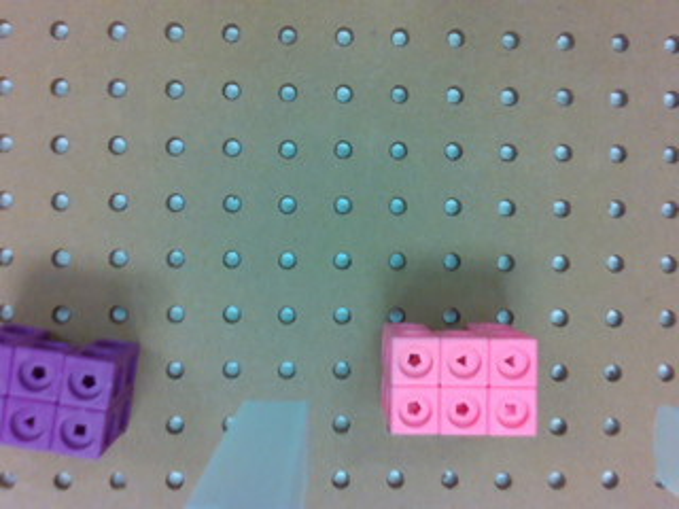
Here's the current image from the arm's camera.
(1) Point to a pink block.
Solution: (x=459, y=380)
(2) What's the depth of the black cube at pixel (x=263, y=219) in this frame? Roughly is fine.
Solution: not in this picture
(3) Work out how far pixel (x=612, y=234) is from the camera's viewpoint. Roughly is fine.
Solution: 29 centimetres
